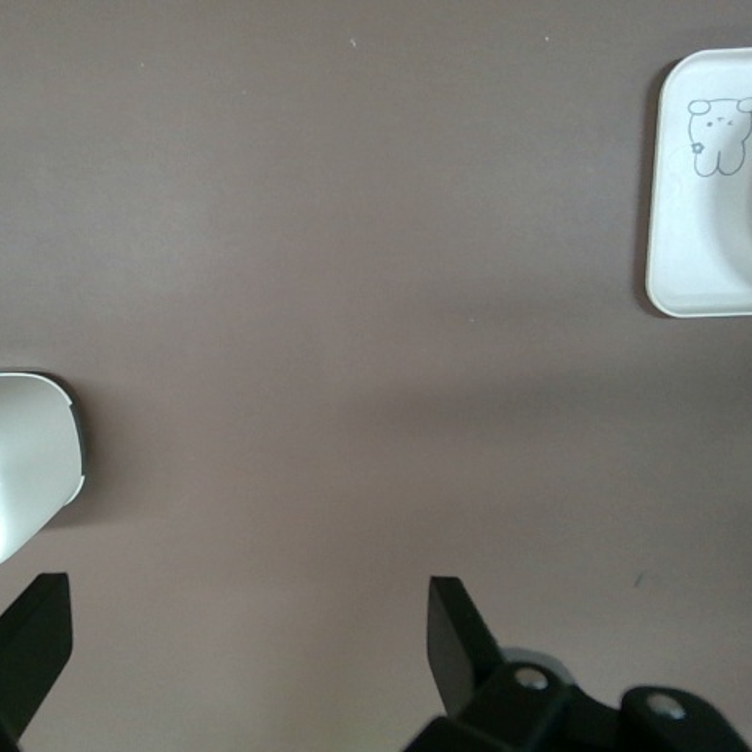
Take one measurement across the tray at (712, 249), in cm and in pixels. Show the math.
Actual span ≈ 22.3 cm
Opposite edges: (715, 50), (715, 315)
Span in pixels = 315 − 50 = 265 px
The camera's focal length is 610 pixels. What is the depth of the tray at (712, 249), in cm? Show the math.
Distance = focal length × actual span / span in pixels = 610 × 22.3 / 265 = 51.3 cm
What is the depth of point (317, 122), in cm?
52.4
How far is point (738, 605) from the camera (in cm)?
60.4
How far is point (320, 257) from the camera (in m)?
0.547
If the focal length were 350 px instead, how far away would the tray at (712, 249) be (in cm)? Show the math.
Distance = focal length × actual span / span in pixels = 350 × 22.3 / 265 = 29.5 cm
